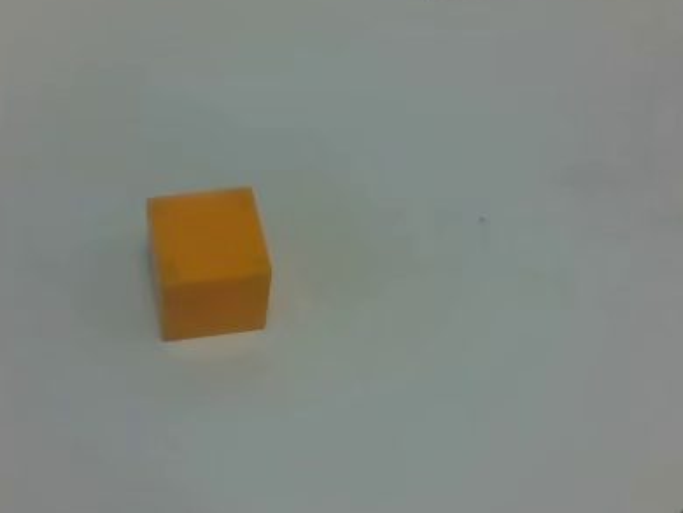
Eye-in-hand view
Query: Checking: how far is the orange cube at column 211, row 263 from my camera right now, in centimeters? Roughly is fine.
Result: 37 cm or so.
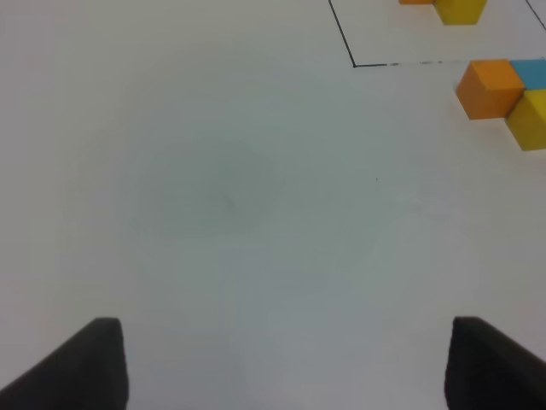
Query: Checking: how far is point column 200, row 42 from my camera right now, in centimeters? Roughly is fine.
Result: 53 cm or so.
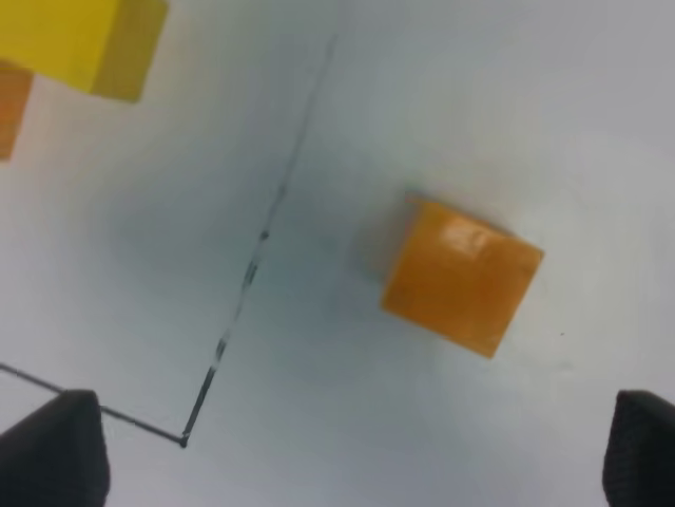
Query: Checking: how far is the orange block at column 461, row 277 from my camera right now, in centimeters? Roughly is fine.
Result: 20 cm or so.
